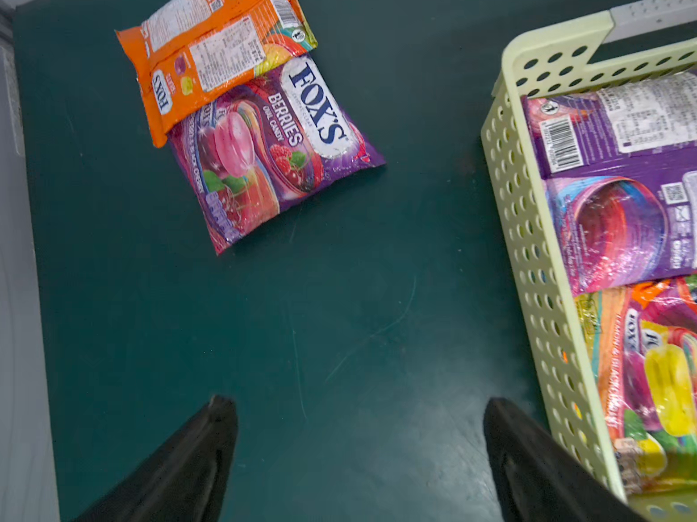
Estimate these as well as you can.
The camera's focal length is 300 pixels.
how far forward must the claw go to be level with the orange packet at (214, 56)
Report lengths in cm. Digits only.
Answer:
23.4
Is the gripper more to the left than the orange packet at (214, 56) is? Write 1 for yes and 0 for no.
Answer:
0
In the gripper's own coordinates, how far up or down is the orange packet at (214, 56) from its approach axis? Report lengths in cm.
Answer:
up 10.7
